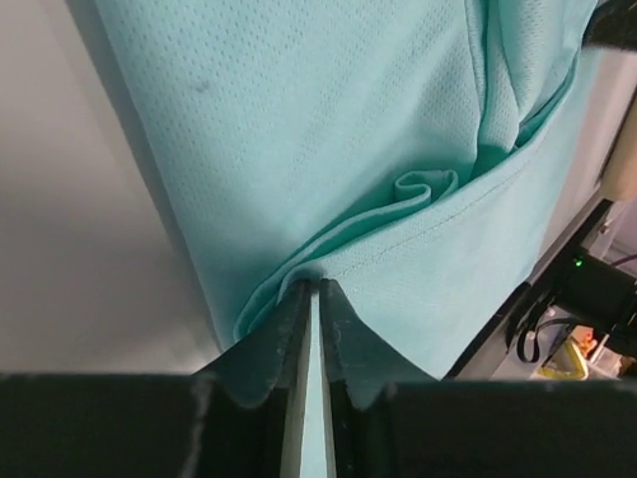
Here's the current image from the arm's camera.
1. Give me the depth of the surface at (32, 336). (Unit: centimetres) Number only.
9.2
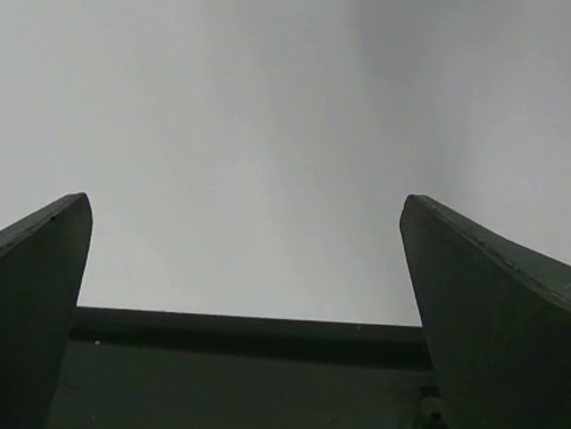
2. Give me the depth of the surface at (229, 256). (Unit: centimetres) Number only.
40.1
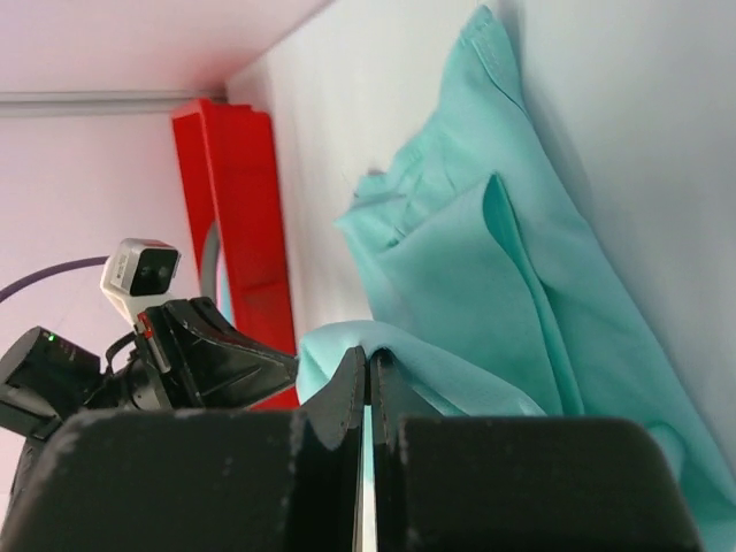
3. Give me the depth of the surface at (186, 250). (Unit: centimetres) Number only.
77.3
